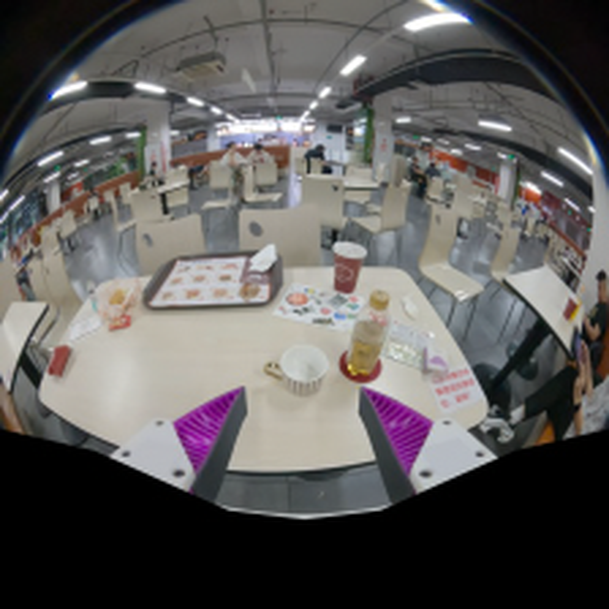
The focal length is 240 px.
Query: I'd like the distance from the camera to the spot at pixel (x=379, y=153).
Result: approximately 549.9 centimetres
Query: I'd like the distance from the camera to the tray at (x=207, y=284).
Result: approximately 67.2 centimetres
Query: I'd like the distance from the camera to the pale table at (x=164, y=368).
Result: approximately 43.0 centimetres
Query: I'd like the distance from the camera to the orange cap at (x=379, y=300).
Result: approximately 34.4 centimetres
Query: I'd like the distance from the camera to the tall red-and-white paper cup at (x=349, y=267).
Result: approximately 60.4 centimetres
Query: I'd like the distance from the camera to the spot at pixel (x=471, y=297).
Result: approximately 123.6 centimetres
